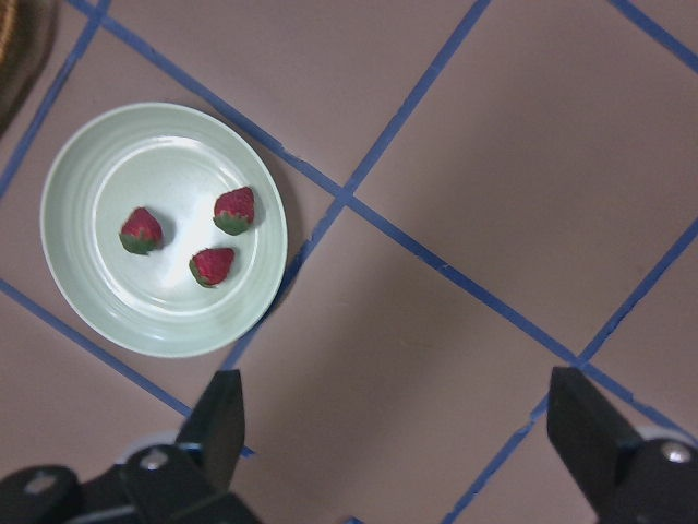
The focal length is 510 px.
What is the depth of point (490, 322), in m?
0.425
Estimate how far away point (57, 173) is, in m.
0.401
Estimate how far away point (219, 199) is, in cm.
39.2
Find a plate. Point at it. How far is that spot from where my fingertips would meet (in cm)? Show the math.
Where the fingertips would meet: pixel (394, 384), depth ≈ 15.9 cm
Plate: pixel (166, 158), depth ≈ 41.1 cm
Forward = object depth - fingertip depth = 41.1 - 15.9 = 25.2 cm
Right of the fingertips ≈ -16.6 cm
Down from the fingertips ≈ -12.1 cm
Total distance = sqrt(forward^2 + right^2 + down^2) = sqrt(25.2^2 + (-16.6)^2 + (-12.1)^2) = 32.5 cm
